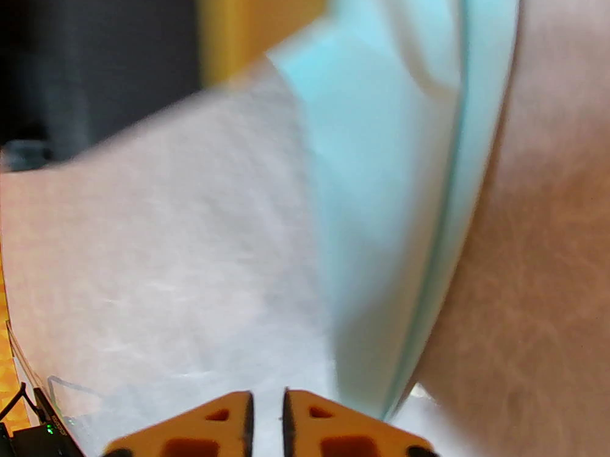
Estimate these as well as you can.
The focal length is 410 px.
Find how much the light-blue paper located at (398, 80) is above or below the end effector axis, per the wrist camera.
Answer:
Up by 6.6 centimetres.
Compute the distance along the gripper's forward axis from the finger tips to the light-blue paper located at (398, 80).
Answer:
~3.9 centimetres.
Horizontally speaking, is the light-blue paper located at (398, 80) right of the tool tip? (yes/no)
Answer:
Yes.
